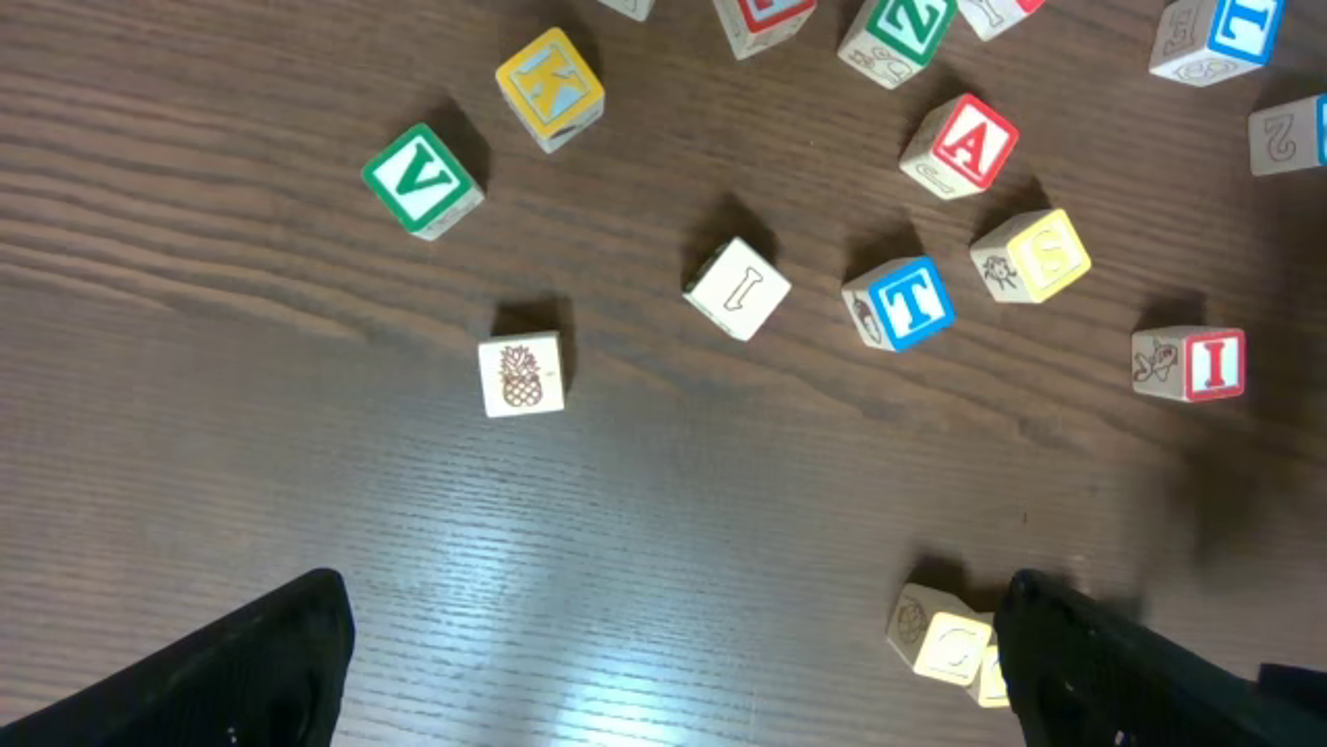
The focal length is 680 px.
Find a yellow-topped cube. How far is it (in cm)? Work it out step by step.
Location: (550, 86)
Endpoints: (519, 114), (585, 65)
Apparent span = sqrt((585 - 519)^2 + (114 - 65)^2) = 82 px
True span: about 3.1 cm
Depth = focal length * true span / apparent span = 680 * 3.1 / 82 = 25.7 cm
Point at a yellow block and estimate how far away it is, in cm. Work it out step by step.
Location: (1052, 260)
Endpoints: (1019, 271), (1079, 238)
Apparent span = sqrt((1079 - 1019)^2 + (271 - 238)^2) = 68 px
True span: about 3.0 cm
Depth = focal length * true span / apparent span = 680 * 3.0 / 68 = 30.0 cm
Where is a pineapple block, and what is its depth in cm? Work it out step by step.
Location: (523, 355)
Endpoints: (481, 378), (561, 370)
Apparent span = sqrt((561 - 481)^2 + (378 - 370)^2) = 80 px
True span: about 3.1 cm
Depth = focal length * true span / apparent span = 680 * 3.1 / 80 = 26.4 cm
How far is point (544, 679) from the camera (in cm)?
31.0
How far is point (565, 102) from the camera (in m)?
0.25
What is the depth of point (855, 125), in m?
0.30
